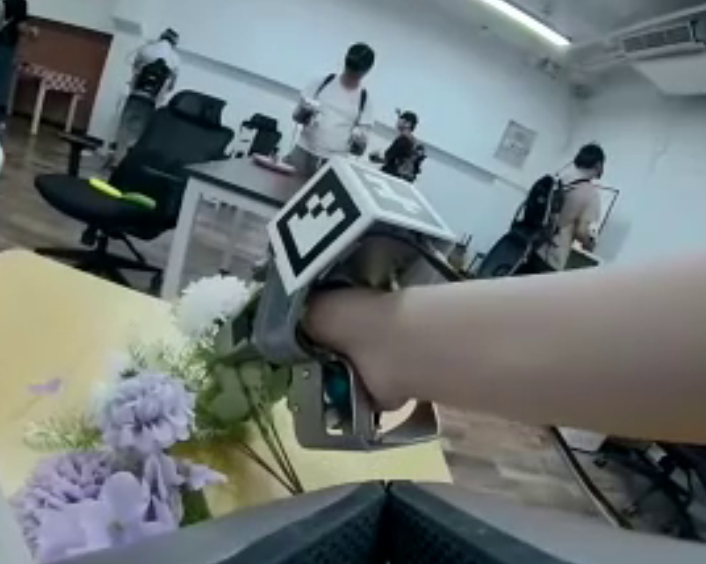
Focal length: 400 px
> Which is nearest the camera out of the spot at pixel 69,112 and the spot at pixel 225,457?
The spot at pixel 225,457
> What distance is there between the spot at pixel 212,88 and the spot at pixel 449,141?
3.4 meters
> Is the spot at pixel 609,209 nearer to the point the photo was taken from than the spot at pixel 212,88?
Yes
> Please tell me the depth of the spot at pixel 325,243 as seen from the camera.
0.2 meters
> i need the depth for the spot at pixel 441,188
5.6 meters
